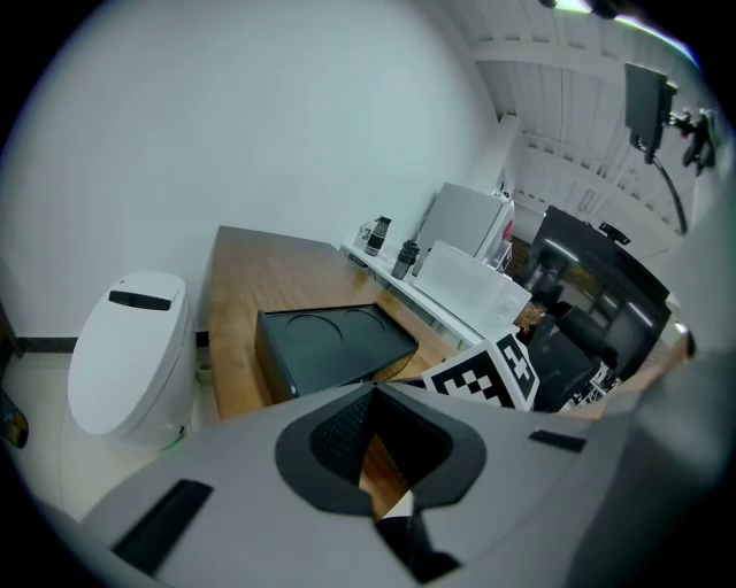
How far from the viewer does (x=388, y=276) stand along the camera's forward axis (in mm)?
829

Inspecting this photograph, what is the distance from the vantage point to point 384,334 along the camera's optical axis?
1.025 ft

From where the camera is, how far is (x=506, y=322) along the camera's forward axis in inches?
21.82

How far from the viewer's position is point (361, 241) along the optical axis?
1.079 m

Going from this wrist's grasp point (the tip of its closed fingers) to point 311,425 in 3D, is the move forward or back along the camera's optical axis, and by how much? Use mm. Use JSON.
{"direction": "back", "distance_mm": 55}

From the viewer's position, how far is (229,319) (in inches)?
10.47

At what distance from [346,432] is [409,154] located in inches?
53.25

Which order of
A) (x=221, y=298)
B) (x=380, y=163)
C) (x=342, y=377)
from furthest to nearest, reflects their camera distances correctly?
(x=380, y=163) > (x=221, y=298) > (x=342, y=377)

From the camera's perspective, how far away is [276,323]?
0.221 metres

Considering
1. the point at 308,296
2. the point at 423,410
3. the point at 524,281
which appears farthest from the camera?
the point at 524,281

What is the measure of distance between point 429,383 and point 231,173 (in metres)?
0.923

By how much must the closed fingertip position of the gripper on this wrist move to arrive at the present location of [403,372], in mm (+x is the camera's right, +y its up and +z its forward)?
(59, -108, 232)

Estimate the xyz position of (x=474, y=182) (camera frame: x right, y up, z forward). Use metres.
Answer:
(1.090, 1.202, 1.480)

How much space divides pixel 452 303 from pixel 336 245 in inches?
29.84

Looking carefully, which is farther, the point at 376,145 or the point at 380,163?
the point at 380,163

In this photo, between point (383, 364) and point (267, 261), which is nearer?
point (383, 364)

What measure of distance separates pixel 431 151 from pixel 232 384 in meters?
1.574

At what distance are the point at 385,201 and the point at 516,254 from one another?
427.9cm

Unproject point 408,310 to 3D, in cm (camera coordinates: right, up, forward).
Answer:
(14.4, -5.6, 64.6)

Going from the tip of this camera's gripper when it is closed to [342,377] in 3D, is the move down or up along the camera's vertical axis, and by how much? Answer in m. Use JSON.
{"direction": "down", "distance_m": 0.045}

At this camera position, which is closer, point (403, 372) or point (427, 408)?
point (427, 408)

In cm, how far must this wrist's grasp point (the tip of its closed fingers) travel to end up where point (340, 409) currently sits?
4.6

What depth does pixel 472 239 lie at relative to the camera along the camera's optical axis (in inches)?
41.73

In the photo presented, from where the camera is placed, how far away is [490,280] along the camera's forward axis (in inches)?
23.17

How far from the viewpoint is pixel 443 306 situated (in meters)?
0.725

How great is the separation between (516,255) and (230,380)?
5158 millimetres

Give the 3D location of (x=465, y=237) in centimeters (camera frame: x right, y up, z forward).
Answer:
(65.6, 40.9, 109.0)
